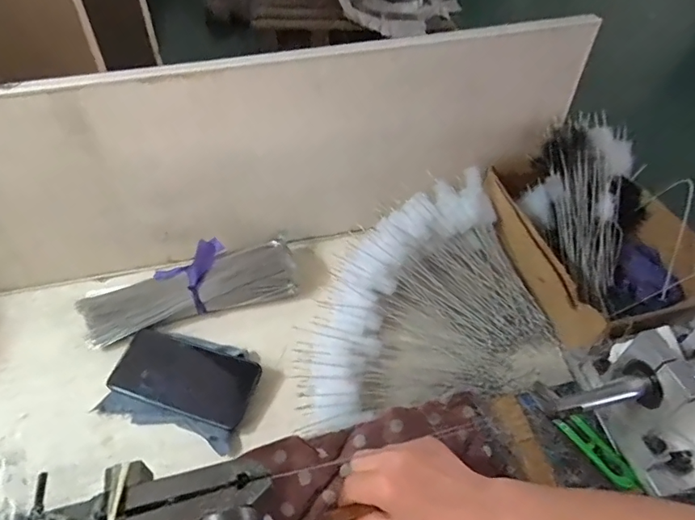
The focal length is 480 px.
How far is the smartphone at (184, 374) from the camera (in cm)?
54.0
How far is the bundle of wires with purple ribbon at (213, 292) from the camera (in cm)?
59.5
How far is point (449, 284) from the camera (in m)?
0.537
